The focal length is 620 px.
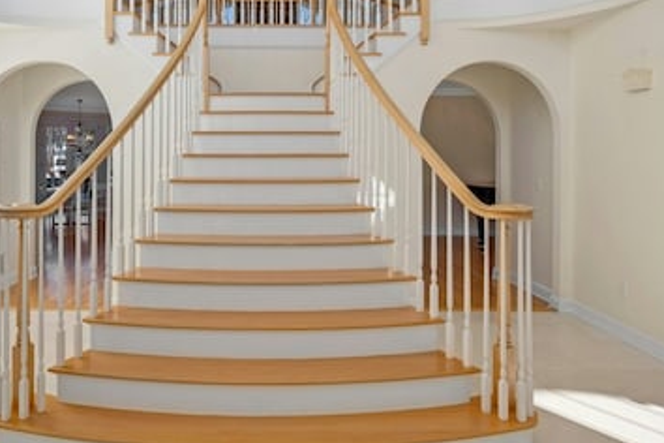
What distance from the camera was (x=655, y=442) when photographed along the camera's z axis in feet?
11.4

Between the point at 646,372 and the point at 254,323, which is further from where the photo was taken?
the point at 646,372

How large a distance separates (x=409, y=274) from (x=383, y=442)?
1130 millimetres

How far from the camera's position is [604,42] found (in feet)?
17.6

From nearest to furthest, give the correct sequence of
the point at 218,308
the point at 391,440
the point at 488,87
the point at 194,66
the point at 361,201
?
the point at 391,440, the point at 218,308, the point at 361,201, the point at 194,66, the point at 488,87

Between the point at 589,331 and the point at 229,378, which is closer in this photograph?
the point at 229,378

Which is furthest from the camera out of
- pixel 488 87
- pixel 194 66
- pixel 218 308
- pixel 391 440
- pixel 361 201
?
pixel 488 87

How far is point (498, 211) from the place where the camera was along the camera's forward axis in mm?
3001

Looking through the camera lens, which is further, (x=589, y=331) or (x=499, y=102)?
(x=499, y=102)

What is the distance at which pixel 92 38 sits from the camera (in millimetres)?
5393

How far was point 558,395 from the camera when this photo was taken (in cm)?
405

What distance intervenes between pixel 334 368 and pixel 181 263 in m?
1.23

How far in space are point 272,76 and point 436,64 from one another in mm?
2261

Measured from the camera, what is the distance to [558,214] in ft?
20.3

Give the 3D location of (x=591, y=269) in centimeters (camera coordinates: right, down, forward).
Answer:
(224, 39, 578)

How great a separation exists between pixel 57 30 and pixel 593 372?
516cm

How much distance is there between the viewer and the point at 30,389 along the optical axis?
2.94 metres

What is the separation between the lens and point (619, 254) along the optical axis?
17.5 feet

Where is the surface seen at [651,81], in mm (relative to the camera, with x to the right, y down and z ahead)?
(2338, -1051, 4783)

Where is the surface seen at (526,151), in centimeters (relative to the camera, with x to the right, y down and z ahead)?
(209, -79, 701)

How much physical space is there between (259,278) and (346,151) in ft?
5.68

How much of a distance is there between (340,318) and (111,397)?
1249 mm

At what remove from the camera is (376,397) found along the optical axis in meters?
3.13
